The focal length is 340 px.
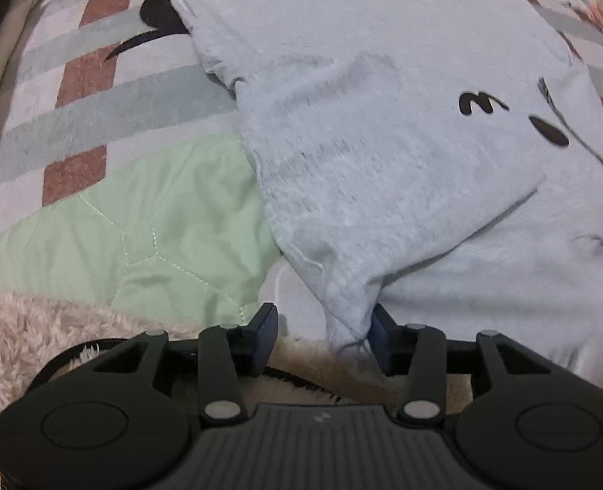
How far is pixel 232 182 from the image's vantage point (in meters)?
0.216

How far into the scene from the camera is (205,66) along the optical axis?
26.3cm

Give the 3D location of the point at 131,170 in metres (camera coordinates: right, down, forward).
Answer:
(-0.123, -0.052, 0.218)

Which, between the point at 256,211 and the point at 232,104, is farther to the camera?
the point at 232,104

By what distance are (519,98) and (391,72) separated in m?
0.146

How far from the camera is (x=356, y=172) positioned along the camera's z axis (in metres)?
0.210

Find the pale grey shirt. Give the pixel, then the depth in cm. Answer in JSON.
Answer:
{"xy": [398, 124], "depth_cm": 23.8}

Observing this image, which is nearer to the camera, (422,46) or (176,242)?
(176,242)

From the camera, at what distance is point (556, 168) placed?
0.785ft

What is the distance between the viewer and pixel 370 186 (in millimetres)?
205

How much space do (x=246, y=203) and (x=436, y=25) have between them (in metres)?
0.292

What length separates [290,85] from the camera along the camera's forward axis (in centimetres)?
24.1

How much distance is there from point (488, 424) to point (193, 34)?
355 millimetres

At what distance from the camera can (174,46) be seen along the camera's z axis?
0.273 meters

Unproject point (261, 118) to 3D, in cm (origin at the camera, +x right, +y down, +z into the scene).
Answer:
(-2.8, -8.9, 22.7)

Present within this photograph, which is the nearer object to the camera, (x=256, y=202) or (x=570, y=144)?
(x=256, y=202)

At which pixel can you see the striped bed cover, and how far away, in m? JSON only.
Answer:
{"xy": [89, 83], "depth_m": 0.259}

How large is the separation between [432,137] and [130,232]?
0.743 ft

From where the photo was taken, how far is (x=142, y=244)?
203mm
